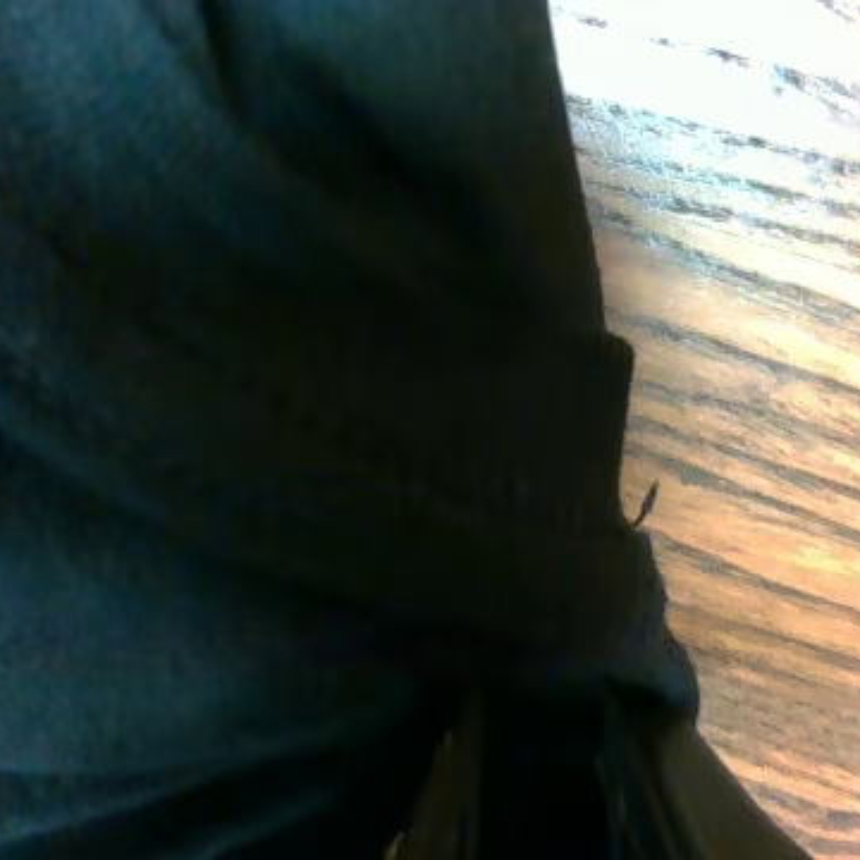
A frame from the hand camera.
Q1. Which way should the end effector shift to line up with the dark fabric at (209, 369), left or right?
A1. The dark fabric at (209, 369)? left.

